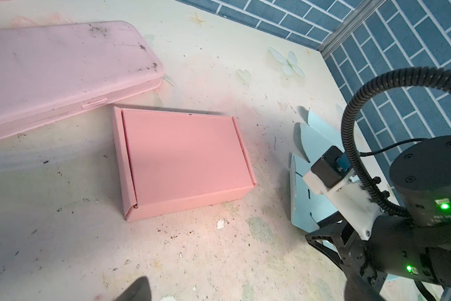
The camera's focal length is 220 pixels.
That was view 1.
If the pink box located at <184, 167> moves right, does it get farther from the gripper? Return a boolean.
False
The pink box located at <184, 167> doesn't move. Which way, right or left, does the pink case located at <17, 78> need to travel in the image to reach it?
Right
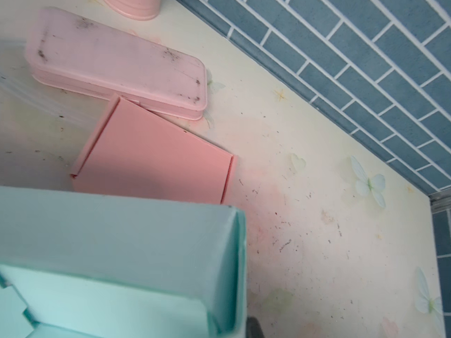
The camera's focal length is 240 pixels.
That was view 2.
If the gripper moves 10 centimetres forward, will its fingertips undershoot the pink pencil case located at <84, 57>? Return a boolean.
True
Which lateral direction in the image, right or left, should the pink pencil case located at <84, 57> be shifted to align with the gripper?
Right
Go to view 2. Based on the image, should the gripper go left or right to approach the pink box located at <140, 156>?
Left
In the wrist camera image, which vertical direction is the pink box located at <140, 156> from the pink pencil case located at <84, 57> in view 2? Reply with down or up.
Down
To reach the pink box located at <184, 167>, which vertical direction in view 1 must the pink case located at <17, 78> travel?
Down
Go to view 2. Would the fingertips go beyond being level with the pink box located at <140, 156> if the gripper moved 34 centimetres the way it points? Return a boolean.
True
